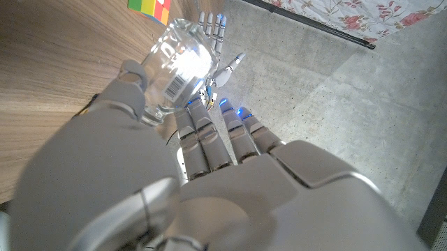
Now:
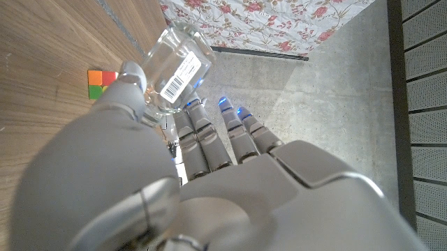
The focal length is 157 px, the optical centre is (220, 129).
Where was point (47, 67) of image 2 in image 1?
out of view
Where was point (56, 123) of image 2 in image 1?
[92, 17]
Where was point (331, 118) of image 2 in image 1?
[374, 125]
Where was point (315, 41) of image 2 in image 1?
[395, 24]
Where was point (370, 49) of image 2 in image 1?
out of view
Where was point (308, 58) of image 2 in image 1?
[374, 47]
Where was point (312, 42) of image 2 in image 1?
[390, 25]
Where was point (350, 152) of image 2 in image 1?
[380, 168]
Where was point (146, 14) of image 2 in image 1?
out of view
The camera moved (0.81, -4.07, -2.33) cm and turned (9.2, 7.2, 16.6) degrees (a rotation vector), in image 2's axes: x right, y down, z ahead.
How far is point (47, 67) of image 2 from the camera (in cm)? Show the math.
Match in image 1: out of view, so can't triangulate
Depth by eye ≈ 21.3 cm
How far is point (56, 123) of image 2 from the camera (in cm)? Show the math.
Match in image 1: (92, 17)
Lens distortion: small, but non-square pixels can throw off triangulation
Depth by eye ≈ 23.0 cm
